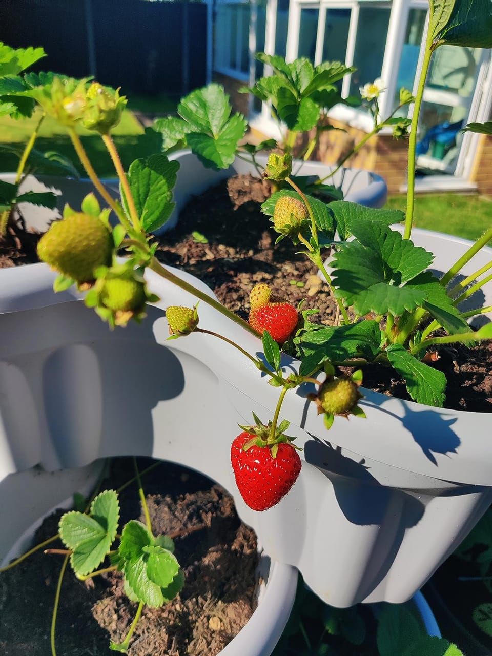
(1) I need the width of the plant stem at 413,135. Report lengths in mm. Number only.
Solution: 3
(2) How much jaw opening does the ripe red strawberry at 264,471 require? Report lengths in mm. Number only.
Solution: 30
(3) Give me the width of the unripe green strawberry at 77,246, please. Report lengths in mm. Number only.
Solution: 24
